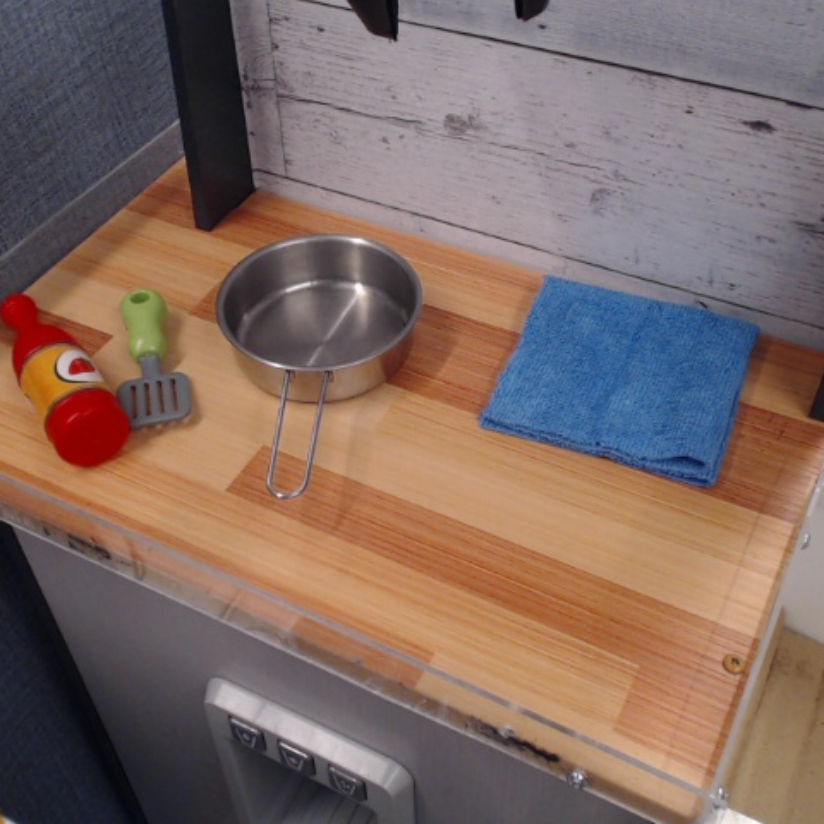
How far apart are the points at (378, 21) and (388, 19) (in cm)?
0.4
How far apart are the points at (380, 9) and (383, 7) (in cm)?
0.2
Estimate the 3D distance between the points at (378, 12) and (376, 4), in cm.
0.7
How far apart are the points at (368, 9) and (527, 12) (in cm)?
6.3
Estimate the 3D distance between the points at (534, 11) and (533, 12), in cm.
0.1
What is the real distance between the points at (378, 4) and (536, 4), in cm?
6.1
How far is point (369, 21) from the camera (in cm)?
39.4
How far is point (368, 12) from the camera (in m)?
0.387
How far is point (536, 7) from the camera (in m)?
0.398
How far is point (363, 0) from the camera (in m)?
0.378
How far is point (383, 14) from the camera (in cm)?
39.0
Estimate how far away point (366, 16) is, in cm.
39.0
